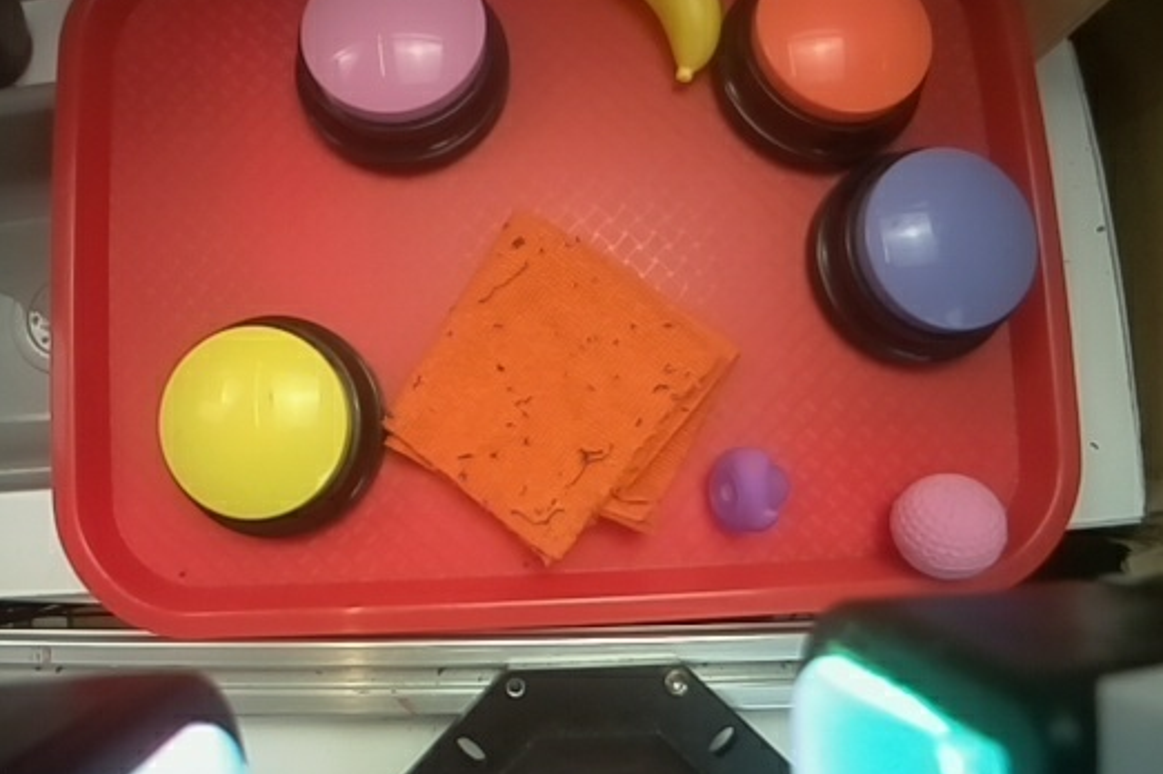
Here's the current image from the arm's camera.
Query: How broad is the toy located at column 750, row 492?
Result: Maybe 2.9 centimeters.
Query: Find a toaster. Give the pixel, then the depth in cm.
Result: I can't find the toaster in this picture.
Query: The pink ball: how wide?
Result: Around 4.0 centimeters across.
